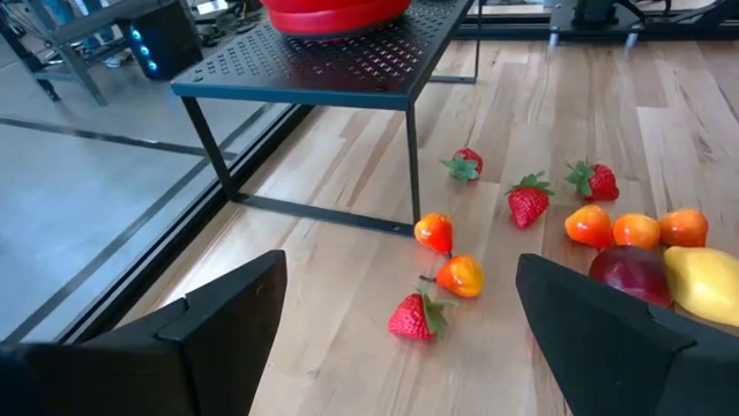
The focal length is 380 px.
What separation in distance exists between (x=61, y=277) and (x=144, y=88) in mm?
1958

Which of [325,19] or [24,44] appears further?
[24,44]

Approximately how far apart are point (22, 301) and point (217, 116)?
142.5 centimetres

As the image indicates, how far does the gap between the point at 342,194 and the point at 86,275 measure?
1628 millimetres

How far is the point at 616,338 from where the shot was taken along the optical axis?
7.0 cm

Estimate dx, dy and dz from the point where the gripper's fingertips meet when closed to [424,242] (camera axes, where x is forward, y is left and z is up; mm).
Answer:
(207, -34, -7)

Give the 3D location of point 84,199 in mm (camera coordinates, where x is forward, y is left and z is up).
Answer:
(1922, 1492, 61)

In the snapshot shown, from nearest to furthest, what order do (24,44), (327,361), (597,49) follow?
1. (327,361)
2. (597,49)
3. (24,44)

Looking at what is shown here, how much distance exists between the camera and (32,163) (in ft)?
7.47

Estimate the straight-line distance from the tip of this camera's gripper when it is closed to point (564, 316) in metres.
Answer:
0.04

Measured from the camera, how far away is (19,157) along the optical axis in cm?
236.2

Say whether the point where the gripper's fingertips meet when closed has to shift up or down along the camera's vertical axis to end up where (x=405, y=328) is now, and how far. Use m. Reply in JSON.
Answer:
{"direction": "down", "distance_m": 0.061}

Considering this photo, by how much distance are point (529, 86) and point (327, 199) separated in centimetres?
32.9

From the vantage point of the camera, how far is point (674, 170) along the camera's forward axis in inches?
13.98

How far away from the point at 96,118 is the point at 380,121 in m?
2.97

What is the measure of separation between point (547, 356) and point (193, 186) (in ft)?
6.64

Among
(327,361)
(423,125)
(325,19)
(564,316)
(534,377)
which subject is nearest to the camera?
(564,316)

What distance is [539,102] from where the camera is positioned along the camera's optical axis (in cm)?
47.7

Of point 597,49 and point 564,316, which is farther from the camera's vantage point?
point 597,49

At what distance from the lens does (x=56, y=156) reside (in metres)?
2.32

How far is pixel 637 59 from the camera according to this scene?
526 mm

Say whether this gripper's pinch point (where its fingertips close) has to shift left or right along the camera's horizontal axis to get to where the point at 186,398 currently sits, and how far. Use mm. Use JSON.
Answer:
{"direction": "left", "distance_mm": 39}

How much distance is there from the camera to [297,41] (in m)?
0.36

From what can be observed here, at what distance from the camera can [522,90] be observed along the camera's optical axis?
0.51 meters

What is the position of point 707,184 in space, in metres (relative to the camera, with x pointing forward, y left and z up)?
(0.337, -0.306, 0.024)

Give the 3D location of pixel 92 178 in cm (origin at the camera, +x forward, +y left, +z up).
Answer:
(206.5, 155.7, 18.2)

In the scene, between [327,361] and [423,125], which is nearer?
[327,361]
